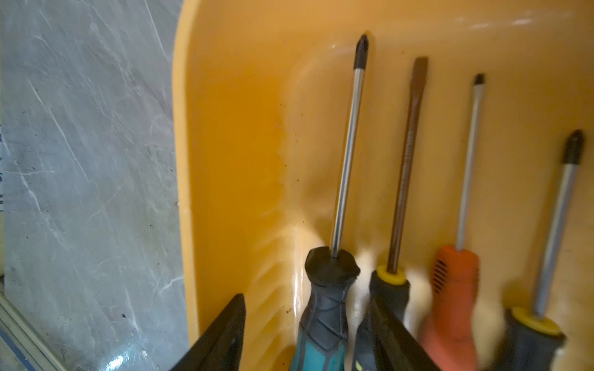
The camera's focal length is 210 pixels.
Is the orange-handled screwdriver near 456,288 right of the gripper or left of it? right
